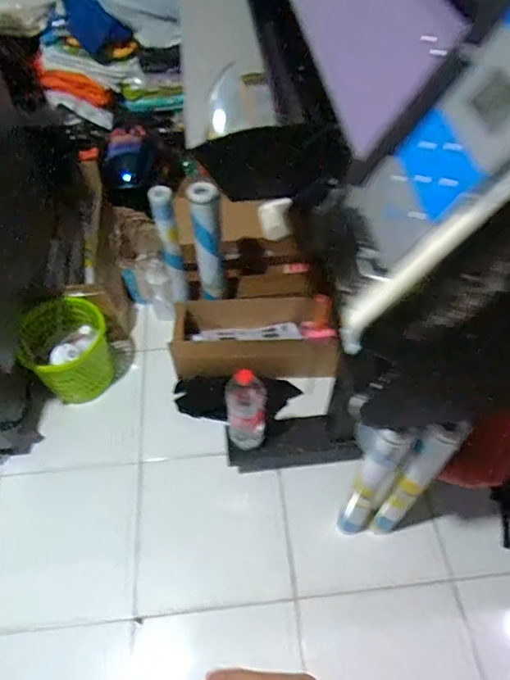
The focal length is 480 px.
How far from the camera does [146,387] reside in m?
1.496

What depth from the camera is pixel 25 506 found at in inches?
50.77

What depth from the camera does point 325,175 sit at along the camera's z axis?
2.437ft

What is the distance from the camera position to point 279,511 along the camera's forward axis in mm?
1348

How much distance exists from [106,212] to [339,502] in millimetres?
1153

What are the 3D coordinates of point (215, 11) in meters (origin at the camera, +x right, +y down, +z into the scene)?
(-0.083, -0.688, 1.008)

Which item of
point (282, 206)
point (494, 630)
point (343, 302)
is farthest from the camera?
point (494, 630)

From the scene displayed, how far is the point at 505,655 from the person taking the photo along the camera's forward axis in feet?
3.767

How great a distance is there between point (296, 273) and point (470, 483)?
0.776 metres

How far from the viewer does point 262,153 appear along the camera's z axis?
757 mm

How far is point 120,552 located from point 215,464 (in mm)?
339

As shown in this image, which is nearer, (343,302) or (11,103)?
(343,302)

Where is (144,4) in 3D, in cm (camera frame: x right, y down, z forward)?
(-30.0, -91.4, 131.1)

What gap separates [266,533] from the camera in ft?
4.398

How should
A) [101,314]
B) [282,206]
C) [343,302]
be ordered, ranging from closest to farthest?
[343,302], [282,206], [101,314]

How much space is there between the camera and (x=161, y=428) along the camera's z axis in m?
1.415

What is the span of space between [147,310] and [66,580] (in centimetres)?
85.1

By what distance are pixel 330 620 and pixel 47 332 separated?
1.113 meters

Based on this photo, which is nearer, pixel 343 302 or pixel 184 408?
pixel 343 302

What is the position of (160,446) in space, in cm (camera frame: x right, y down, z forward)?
(-27.6, 31.0, 140.4)

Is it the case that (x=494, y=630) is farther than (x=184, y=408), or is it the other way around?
(x=184, y=408)

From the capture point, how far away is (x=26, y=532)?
1.263 metres

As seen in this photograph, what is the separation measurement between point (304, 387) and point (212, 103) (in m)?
0.830
